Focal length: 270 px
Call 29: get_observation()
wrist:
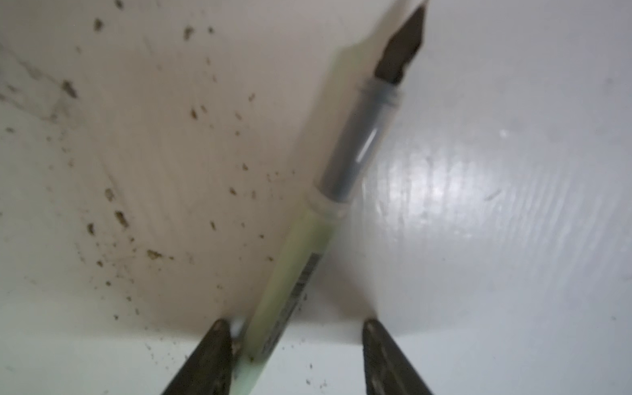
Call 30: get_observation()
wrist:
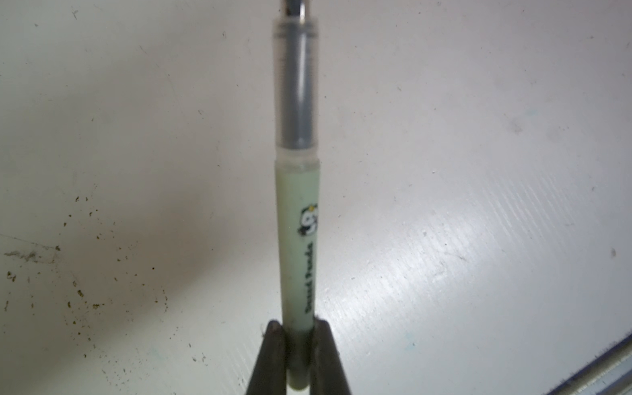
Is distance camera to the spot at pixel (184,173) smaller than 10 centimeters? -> Nope.
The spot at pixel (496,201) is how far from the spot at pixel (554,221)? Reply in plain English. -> That's roughly 4.2 centimeters.
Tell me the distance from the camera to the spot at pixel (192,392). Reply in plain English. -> 18.3 centimeters, roughly.
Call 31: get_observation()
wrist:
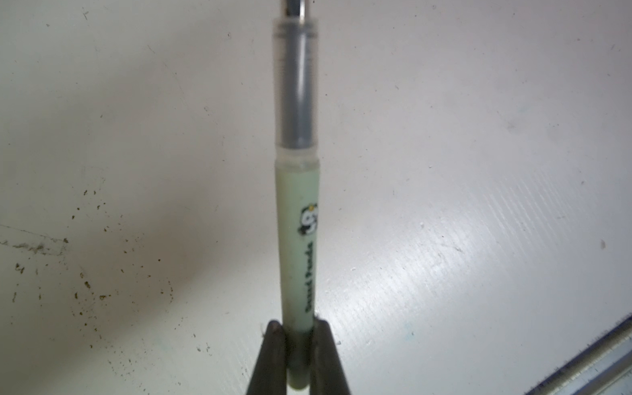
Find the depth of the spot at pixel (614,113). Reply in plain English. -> That's 20.9 centimeters.
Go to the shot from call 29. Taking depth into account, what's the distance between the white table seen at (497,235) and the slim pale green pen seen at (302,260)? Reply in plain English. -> 5.6 centimeters or so.
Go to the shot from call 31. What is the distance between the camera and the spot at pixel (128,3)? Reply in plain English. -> Somewhere near 18.2 centimeters.
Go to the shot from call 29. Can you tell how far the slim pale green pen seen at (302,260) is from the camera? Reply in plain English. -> It's roughly 7.8 centimeters from the lens.
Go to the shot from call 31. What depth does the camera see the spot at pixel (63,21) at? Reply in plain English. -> 17.9 centimeters from the camera.
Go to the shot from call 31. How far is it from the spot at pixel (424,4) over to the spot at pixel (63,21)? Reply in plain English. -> About 26.7 centimeters apart.
